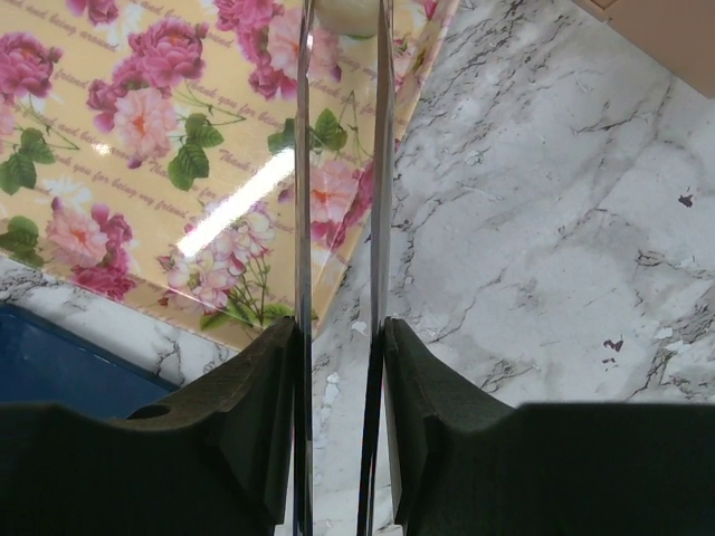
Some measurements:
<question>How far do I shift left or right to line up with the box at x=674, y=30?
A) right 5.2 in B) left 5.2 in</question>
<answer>A) right 5.2 in</answer>
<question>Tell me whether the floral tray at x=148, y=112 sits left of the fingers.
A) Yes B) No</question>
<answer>A) Yes</answer>
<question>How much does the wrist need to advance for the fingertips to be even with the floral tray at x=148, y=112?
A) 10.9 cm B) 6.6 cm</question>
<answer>A) 10.9 cm</answer>
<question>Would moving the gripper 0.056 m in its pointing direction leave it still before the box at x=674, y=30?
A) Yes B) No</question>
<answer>A) Yes</answer>
